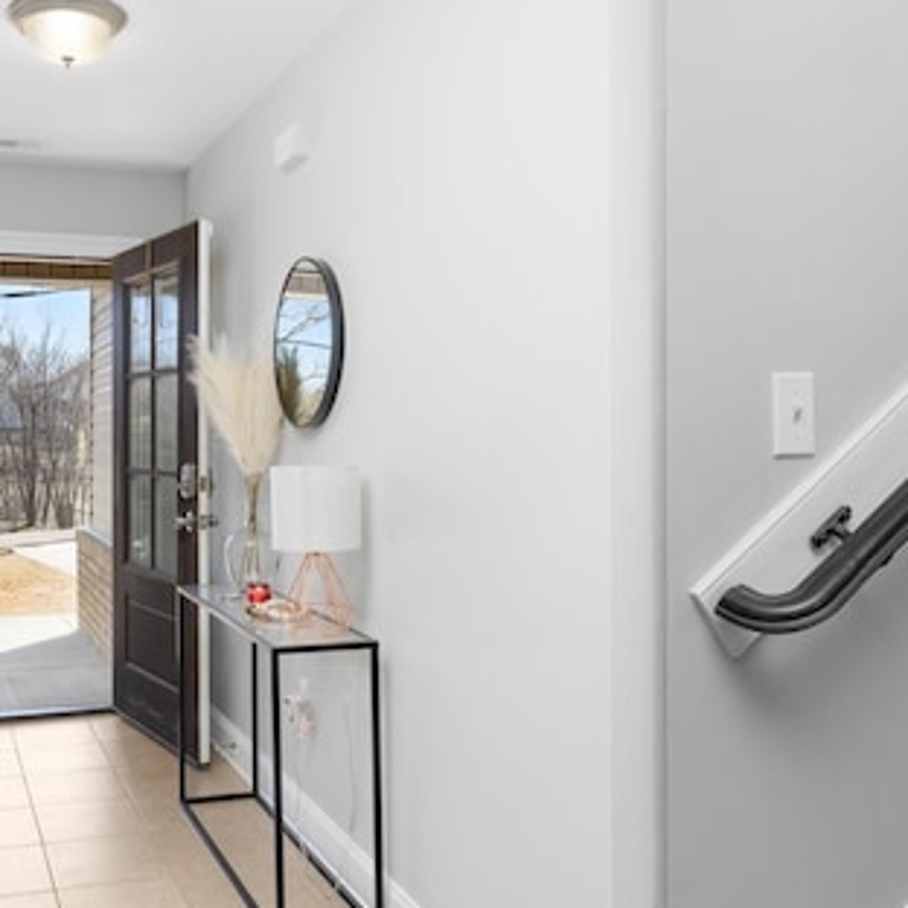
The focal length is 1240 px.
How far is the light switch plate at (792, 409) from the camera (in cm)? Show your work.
Edge pixels: (792, 371), (793, 458)
Actual span ≈ 12.1 cm
Apparent span = sqrt((793 - 792)^2 + (458 - 371)^2) = 87 px
Depth = focal length * actual span / apparent span = 1240 * 12.1 / 87 = 172.5 cm
